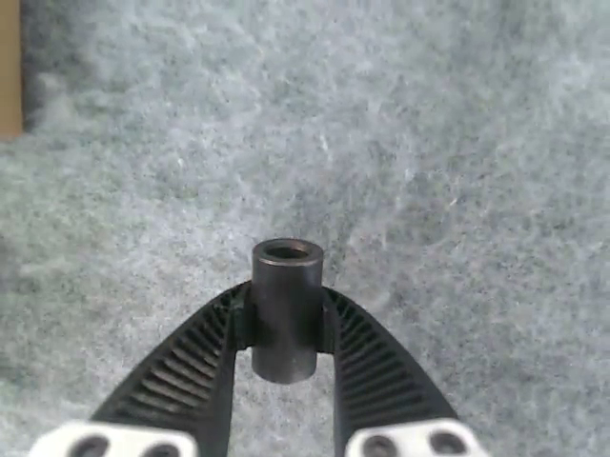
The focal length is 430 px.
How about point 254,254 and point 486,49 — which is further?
point 486,49

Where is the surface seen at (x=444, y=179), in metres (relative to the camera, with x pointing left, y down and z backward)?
(-0.044, -0.017, -0.145)

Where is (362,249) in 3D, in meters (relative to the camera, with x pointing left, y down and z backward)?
(-0.017, 0.007, -0.148)

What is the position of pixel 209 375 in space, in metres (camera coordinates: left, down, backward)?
(0.022, 0.031, -0.092)

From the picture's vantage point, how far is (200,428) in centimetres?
7.9

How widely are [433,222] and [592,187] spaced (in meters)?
0.055

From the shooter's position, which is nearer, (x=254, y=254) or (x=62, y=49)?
(x=254, y=254)

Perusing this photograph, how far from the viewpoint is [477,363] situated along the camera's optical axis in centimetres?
15.2

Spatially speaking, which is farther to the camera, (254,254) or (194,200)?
(194,200)

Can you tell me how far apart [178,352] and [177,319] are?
55 mm

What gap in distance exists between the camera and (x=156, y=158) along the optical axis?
0.471ft

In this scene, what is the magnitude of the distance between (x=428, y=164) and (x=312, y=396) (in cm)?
9.1

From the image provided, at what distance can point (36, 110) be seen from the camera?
5.54 inches

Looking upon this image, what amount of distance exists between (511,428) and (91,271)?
0.157 m

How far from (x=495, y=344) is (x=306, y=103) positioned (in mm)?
106

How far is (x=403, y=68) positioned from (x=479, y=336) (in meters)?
0.096

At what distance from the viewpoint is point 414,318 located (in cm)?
15.0

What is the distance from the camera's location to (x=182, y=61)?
140 millimetres

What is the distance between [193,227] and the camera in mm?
146

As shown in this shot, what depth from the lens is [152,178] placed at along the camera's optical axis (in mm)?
144

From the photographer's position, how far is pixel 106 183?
0.472 ft
